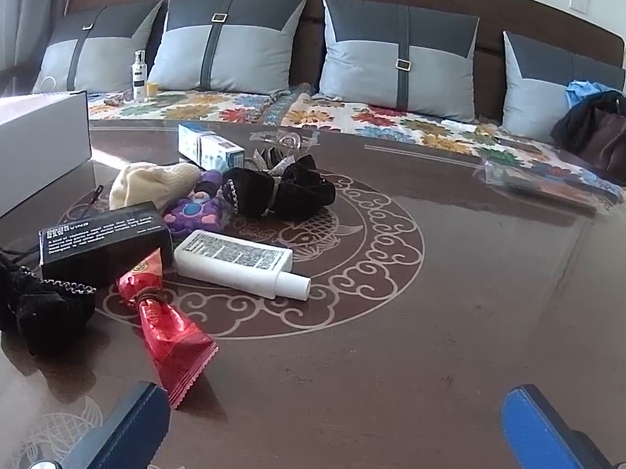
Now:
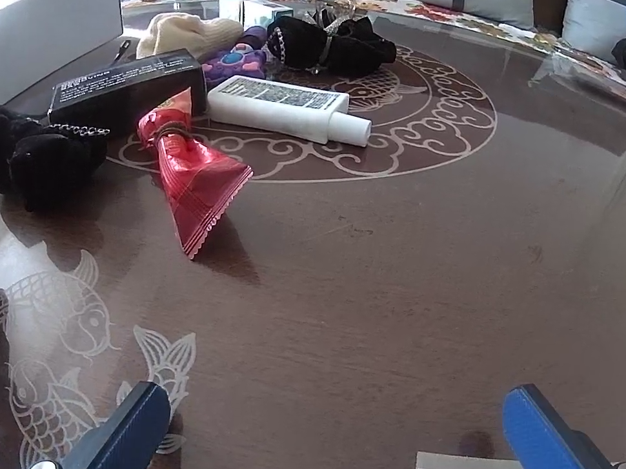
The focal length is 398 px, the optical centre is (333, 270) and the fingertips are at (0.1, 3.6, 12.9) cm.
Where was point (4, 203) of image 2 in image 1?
[5, 340]
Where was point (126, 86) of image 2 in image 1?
[105, 245]
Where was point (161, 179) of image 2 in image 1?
[144, 338]
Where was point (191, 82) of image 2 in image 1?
[160, 243]
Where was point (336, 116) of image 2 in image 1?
[282, 276]
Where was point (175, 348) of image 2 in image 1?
out of view
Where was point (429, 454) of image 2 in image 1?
out of view
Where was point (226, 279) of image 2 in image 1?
[204, 424]
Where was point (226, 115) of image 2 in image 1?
[190, 271]
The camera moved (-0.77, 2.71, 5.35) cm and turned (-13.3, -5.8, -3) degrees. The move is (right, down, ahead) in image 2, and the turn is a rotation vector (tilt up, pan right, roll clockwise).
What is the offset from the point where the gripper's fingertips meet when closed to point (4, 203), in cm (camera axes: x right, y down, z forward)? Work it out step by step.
Match in image 1: (5, 340)
Lens distortion: large, but it has little effect on this depth
Without the rotation = (5, 340) rotated by (13.3, 5.8, 3) degrees = (69, 230)
Shift in x = 69 − 4 = 65 px
Pixels from centre = 69 − 333 = -264 px
Depth = (focal length × move right − pixels from centre × move ahead) / shift = (398 × (-0.77) − (-264) × 5.35) / 65 = (-306.46 − (-1412.4)) / 65 = 1105.94 / 65 = 17.0 cm
Right of the camera ≈ -19.2 cm
Down from the camera ≈ -3.9 cm
From the fingertips = (right, down, depth) − fingertips = (-19.2, -3.9, 17.0) − (0.1, 3.6, 12.9) = (-19.3, -7.5, 4.1) cm
Would closing now pinch that exact spot? no
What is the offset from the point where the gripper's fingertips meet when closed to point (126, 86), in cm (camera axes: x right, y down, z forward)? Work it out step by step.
Match in image 1: (105, 245)
Lens distortion: too large to triangulate
Depth by eye ≈ 19.7 cm
Right of the camera ≈ -12.5 cm
Down from the camera ≈ -11.1 cm
From the fingertips = (right, down, depth) − fingertips = (-12.5, -11.1, 19.7) − (0.1, 3.6, 12.9) = (-12.6, -14.7, 6.8) cm
Would closing now pinch that exact spot? no
